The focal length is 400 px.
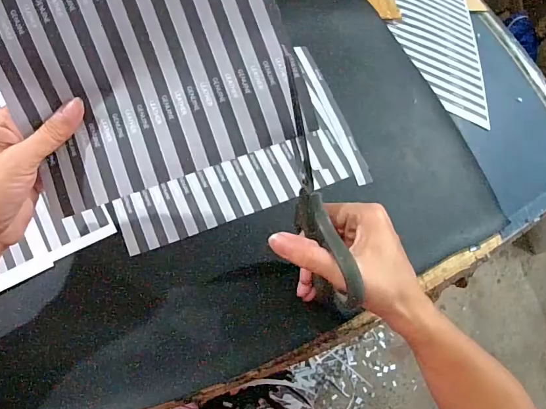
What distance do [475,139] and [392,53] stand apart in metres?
0.16

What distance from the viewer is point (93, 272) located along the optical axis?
0.32 m

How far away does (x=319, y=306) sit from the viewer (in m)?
0.35

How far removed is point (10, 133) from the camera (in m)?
0.22

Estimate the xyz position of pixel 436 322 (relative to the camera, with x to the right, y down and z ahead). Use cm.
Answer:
(12.7, 8.8, 27.9)

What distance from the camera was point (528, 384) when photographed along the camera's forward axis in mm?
1142

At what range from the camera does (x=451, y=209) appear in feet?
1.39

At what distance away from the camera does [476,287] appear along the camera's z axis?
1304mm

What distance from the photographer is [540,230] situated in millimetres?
1470

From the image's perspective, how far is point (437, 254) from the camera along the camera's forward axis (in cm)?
39.7

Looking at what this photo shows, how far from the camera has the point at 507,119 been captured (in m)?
0.51

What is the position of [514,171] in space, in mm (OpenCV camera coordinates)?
(333, -40, 475)

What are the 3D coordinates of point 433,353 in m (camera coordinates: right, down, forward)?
(0.132, 0.116, 0.288)
